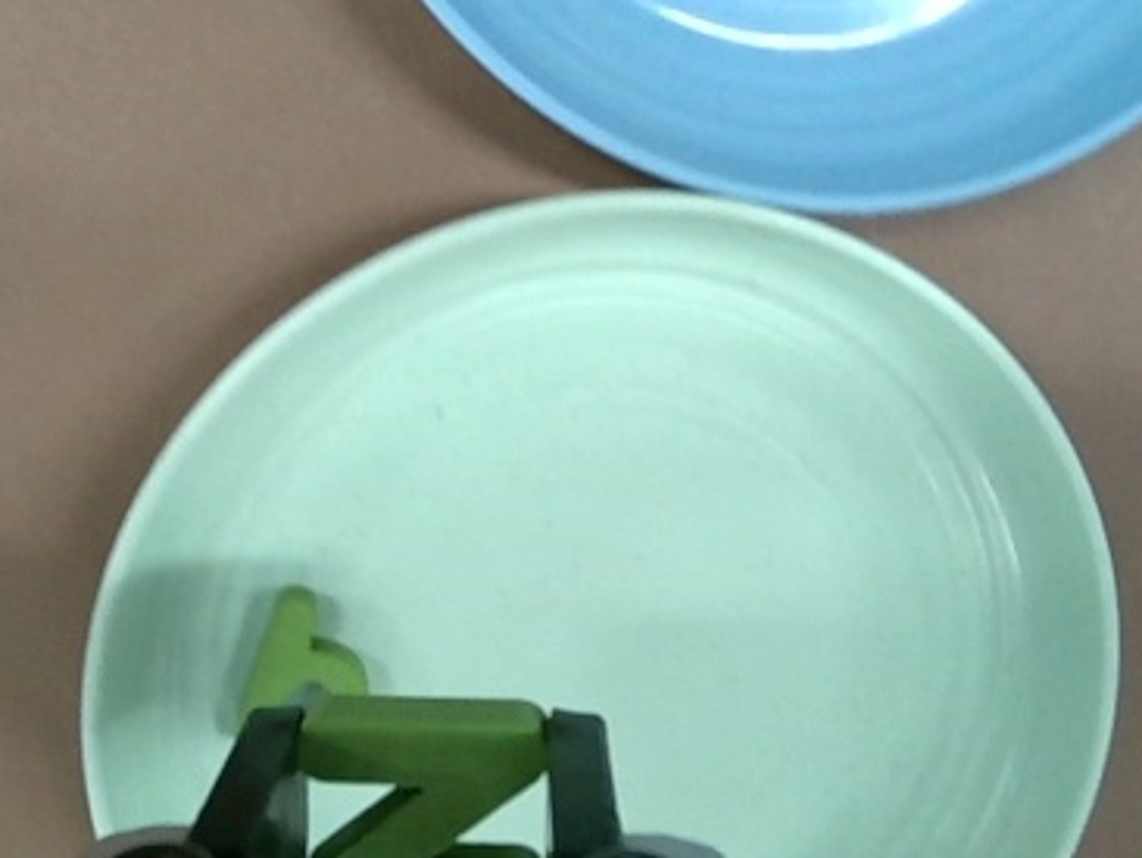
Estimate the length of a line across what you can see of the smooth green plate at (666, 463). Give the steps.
True span ≈ 18.3 cm
Edges: (147, 479), (1114, 614)
Span in pixels = √((1114 - 147)² + (614 - 479)²) = 976 px
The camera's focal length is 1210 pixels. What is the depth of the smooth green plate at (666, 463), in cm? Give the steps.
Depth = focal length · true span / span in pixels = 1210 · 18.3 / 976 = 22.7 cm
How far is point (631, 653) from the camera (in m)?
0.249
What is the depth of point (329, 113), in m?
0.226
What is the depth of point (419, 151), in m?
0.230
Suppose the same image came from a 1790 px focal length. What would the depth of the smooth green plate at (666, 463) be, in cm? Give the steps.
Depth = focal length · true span / span in pixels = 1790 · 18.3 / 976 = 33.6 cm
